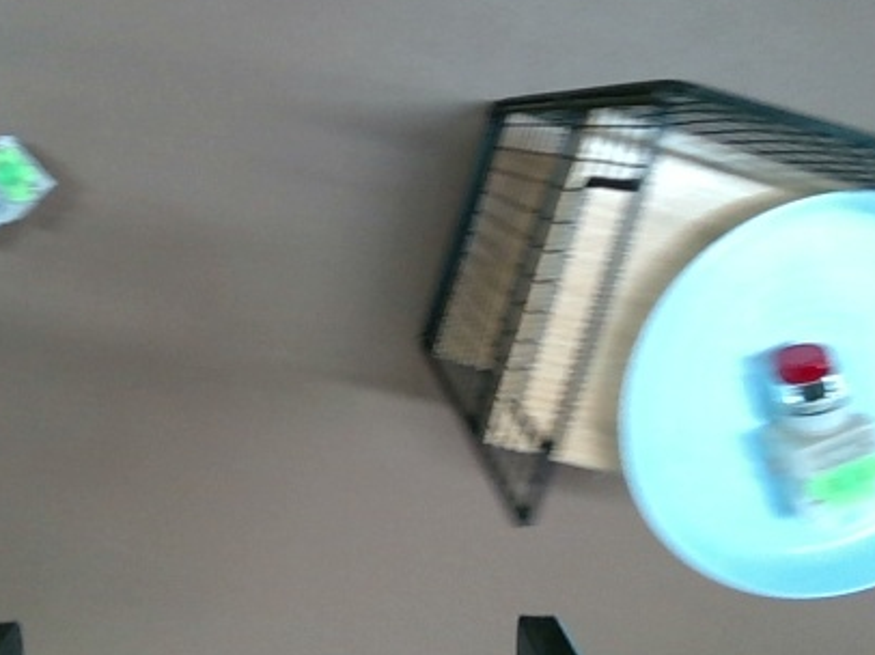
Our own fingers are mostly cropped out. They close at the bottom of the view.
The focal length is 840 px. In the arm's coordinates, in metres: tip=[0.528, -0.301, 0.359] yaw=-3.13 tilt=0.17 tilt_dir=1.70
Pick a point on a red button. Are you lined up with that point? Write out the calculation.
Red button: pixel (802, 365)
Spot straight below the gripper: (299, 274)
Error right in the picture ≈ 0.213 m
Error up in the picture ≈ -0.008 m
Picture right, in the arm's axes = (cos(yaw), sin(yaw)) = (cos(-3.13), sin(-3.13)) = (-1.000, -0.012)
Picture up, in the arm's axes = (-sin(yaw), cos(yaw)) = (0.012, -1.000)
Move = error right × picture right + error up × picture up = 0.213 × (-1.000, -0.012) + (-0.008) × (0.012, -1.000) = (-0.213, 0.005) m
Goal = tip + move = (0.528, -0.301) + (-0.213, 0.005) = (0.315, -0.296) m
Distance to move = √((-0.213)² + 0.005²) = 0.213 m
Lined up (within 0.02 m)? 0.213 ≥ 0.02, so no
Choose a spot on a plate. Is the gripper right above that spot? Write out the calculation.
Plate: pixel (710, 485)
Spot straight below the gripper: (299, 274)
Error right in the picture ≈ 0.186 m
Error up in the picture ≈ -0.069 m
Picture right, in the arm's axes = (cos(yaw), sin(yaw)) = (cos(-3.13), sin(-3.13)) = (-1.000, -0.012)
Picture up, in the arm's axes = (-sin(yaw), cos(yaw)) = (0.012, -1.000)
Move = error right × picture right + error up × picture up = 0.186 × (-1.000, -0.012) + (-0.069) × (0.012, -1.000) = (-0.187, 0.067) m
Goal = tip + move = (0.528, -0.301) + (-0.187, 0.067) = (0.341, -0.234) m
Distance to move = √((-0.187)² + 0.067²) = 0.199 m
Lined up (within 0.02 m)? 0.199 ≥ 0.02, so no
